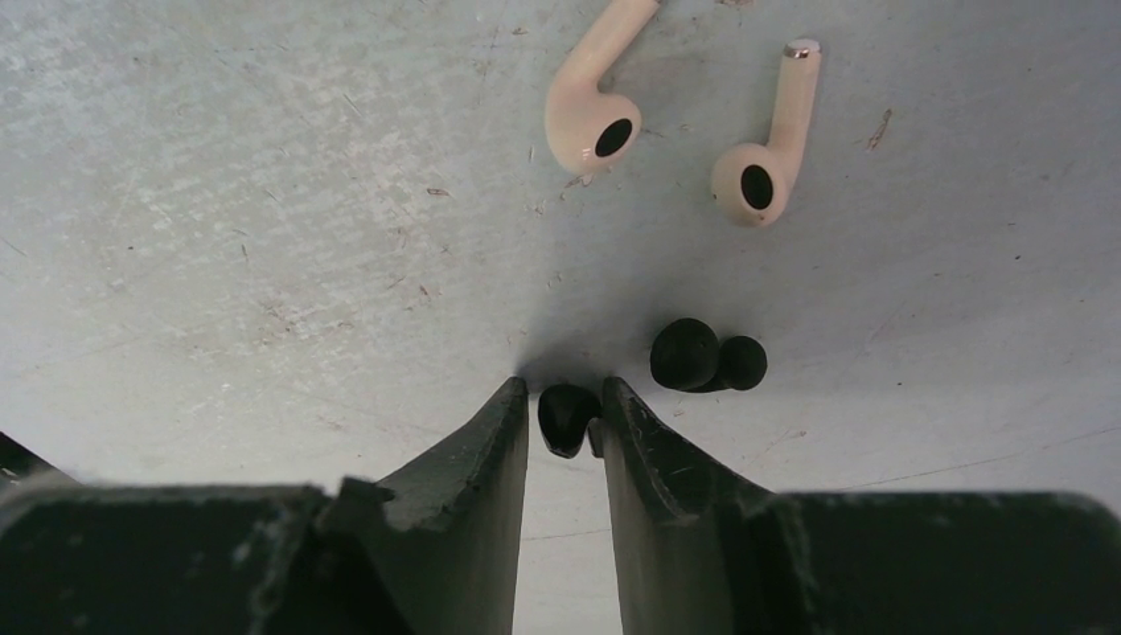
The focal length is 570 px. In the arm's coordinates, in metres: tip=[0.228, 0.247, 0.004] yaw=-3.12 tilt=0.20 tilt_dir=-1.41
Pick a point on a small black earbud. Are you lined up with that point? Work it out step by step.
Small black earbud: pixel (570, 409)
Where the gripper would land: (562, 386)
Error right in the image ≈ 0.002 m
Error up in the image ≈ 0.001 m
Image right, in the arm's axes = (cos(yaw), sin(yaw)) = (cos(-3.12), sin(-3.12)) = (-1.000, -0.022)
Image up, in the arm's axes = (-sin(yaw), cos(yaw)) = (0.022, -1.000)
Move = error right × image right + error up × image up = 0.002 × (-1.000, -0.022) + 0.001 × (0.022, -1.000) = (-0.002, -0.001) m
Target = tip + move = (0.228, 0.247) + (-0.002, -0.001) = (0.226, 0.246) m
Length of the move = √((-0.002)² + (-0.001)²) = 0.002 m
Lined up (within 0.02 m)? 0.002 < 0.02, so yes
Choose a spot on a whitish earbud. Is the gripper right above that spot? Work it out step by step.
Whitish earbud: pixel (756, 168)
Where the gripper would land: (562, 386)
Error right in the image ≈ 0.033 m
Error up in the image ≈ 0.067 m
Image right, in the arm's axes = (cos(yaw), sin(yaw)) = (cos(-3.12), sin(-3.12)) = (-1.000, -0.022)
Image up, in the arm's axes = (-sin(yaw), cos(yaw)) = (0.022, -1.000)
Move = error right × image right + error up × image up = 0.033 × (-1.000, -0.022) + 0.067 × (0.022, -1.000) = (-0.032, -0.068) m
Target = tip + move = (0.228, 0.247) + (-0.032, -0.068) = (0.196, 0.179) m
Length of the move = √((-0.032)² + (-0.068)²) = 0.075 m
Lined up (within 0.02 m)? 0.075 ≥ 0.02, so no
